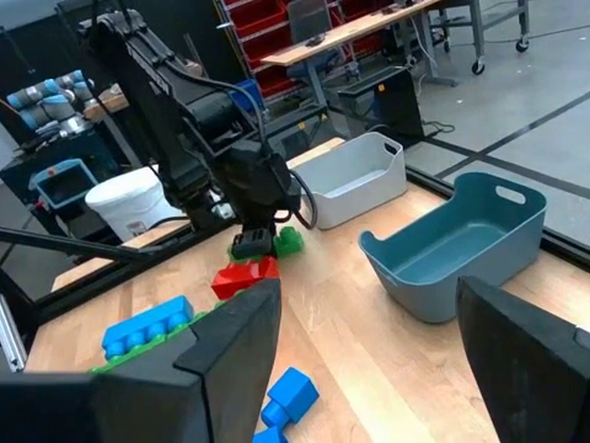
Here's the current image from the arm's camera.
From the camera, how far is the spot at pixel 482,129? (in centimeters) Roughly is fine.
I'd say 274 cm.
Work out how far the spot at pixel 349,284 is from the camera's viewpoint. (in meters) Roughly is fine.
Somewhere near 0.54 m.
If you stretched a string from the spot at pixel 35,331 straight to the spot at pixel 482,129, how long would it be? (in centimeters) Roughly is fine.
roughly 282 cm
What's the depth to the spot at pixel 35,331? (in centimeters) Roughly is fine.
It's roughly 75 cm from the lens.
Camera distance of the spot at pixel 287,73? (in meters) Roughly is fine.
3.96 m or so.
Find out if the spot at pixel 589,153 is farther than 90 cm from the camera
Yes.
